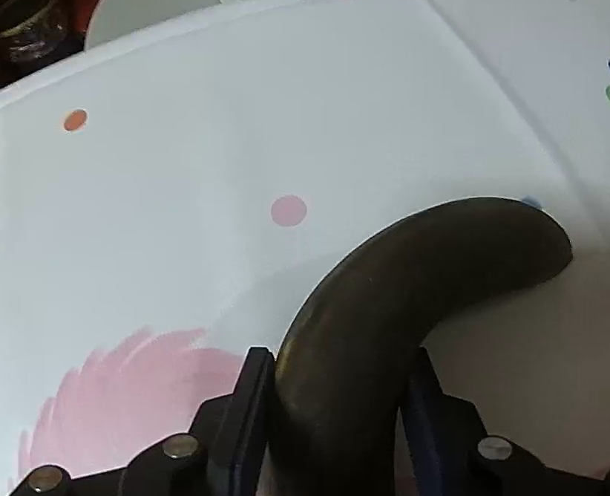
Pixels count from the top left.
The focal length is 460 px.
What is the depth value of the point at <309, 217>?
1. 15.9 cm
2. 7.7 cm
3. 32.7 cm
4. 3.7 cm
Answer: 1
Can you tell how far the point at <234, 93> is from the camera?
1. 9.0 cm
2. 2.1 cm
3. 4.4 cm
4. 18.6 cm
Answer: 4
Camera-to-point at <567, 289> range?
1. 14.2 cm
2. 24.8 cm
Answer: 1
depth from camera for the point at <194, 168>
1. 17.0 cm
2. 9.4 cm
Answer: 1
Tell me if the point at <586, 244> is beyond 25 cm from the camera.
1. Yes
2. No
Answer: 2
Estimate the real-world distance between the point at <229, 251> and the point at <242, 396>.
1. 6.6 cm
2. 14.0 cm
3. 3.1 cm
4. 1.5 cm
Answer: 1
